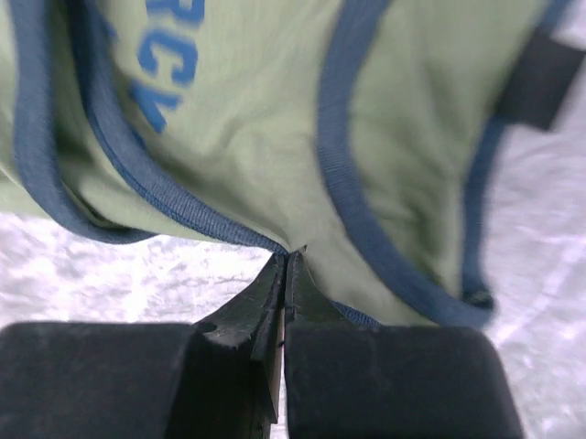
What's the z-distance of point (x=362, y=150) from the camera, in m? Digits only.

0.177

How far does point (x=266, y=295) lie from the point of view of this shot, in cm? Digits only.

9.8

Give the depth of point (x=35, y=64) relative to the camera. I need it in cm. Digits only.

14.0

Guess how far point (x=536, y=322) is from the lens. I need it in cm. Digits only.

21.4

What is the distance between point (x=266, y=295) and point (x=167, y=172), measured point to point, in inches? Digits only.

4.1

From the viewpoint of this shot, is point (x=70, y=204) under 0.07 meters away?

no

